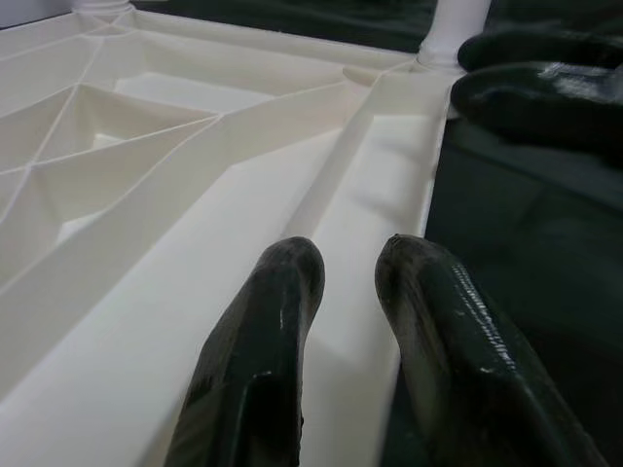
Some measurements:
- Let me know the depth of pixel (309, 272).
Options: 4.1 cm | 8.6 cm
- 8.6 cm
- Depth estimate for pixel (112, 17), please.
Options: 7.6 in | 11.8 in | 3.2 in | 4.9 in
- 11.8 in
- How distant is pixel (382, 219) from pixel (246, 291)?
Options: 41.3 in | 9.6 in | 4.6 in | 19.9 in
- 4.6 in
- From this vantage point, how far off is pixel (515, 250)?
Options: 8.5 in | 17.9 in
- 8.5 in
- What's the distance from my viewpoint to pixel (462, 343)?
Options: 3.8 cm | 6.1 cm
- 6.1 cm
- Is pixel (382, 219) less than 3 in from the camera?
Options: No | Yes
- No
